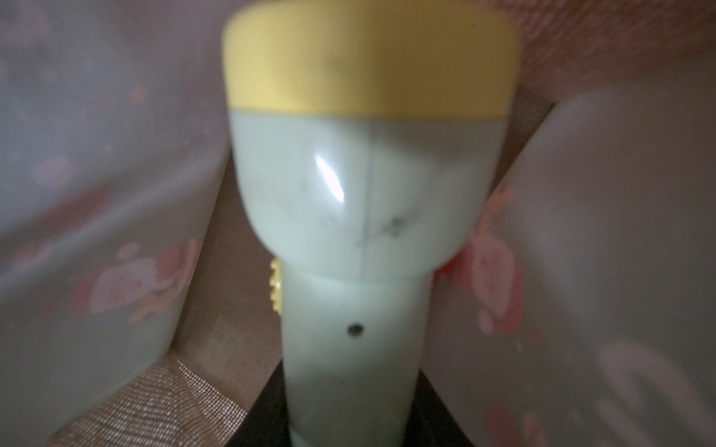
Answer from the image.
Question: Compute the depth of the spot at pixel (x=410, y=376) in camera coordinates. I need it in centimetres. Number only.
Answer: 6.3

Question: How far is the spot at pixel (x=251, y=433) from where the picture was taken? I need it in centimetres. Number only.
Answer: 6.0

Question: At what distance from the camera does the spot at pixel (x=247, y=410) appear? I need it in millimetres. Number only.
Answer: 171

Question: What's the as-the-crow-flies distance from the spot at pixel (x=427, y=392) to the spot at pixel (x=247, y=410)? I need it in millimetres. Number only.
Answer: 154

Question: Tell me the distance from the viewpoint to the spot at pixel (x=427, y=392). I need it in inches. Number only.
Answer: 2.9

